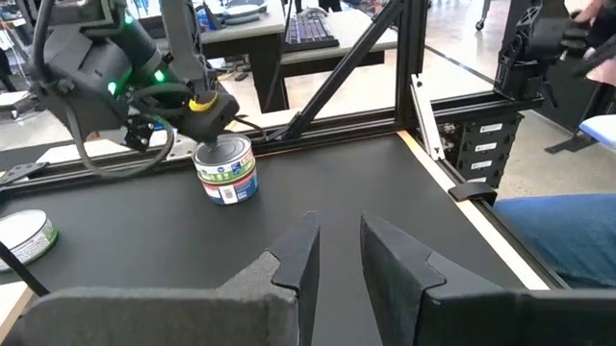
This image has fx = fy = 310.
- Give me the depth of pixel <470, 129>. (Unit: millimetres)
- 597mm
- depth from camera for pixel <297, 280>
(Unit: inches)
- 2.5in
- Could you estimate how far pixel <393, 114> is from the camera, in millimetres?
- 603mm
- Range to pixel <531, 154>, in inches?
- 71.6in
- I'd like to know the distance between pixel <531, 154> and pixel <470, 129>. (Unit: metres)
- 1.576m
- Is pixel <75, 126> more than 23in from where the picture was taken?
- nope
